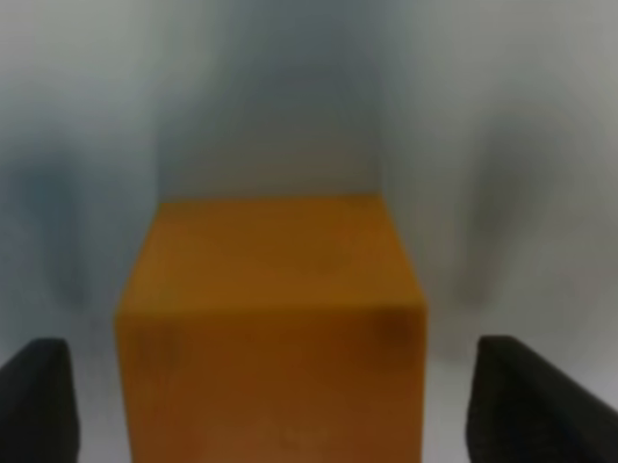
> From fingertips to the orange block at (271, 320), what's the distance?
0.025 metres
